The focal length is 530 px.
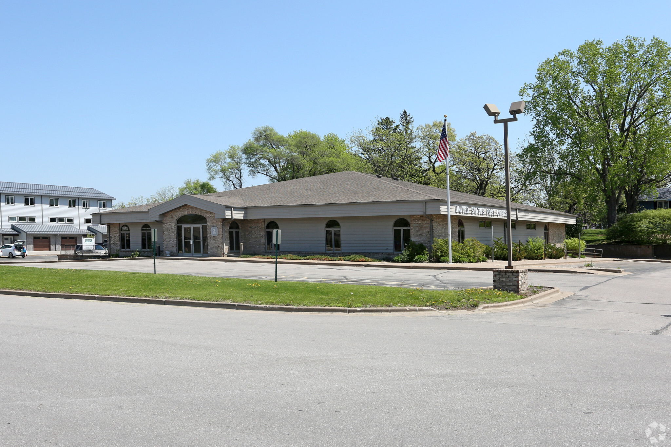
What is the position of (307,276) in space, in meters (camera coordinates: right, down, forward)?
(-1.15, 2.19, 22.00)

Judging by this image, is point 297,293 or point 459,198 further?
point 459,198

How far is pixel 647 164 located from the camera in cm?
4722

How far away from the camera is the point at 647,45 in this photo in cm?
4744

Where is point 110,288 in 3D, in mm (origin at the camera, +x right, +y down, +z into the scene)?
(-7202, 2070, 16984)

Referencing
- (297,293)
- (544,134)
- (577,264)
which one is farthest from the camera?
(544,134)

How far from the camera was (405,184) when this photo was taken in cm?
4084

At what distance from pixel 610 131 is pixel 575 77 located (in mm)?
6439

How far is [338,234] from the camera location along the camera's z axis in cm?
3547

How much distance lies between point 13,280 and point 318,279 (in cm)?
1151

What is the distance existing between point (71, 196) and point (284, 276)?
69256mm

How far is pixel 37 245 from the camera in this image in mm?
73125

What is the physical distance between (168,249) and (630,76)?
42591 millimetres

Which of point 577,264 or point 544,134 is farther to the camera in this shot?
point 544,134

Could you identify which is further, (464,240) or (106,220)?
(106,220)

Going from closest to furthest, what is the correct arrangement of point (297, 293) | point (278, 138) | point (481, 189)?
1. point (297, 293)
2. point (481, 189)
3. point (278, 138)

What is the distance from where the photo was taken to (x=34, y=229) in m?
72.6

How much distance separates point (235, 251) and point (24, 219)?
51069 mm

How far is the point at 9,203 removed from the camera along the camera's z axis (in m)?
72.8

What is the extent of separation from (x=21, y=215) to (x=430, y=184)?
56.3 meters

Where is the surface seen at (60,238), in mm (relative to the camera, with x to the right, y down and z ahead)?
(-39401, 2206, 75875)

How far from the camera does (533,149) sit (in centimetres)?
5422

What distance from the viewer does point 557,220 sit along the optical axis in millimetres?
45438
